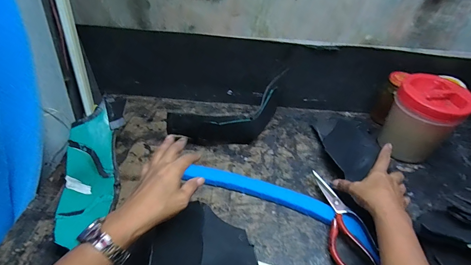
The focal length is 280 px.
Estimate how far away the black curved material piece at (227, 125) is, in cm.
60.1
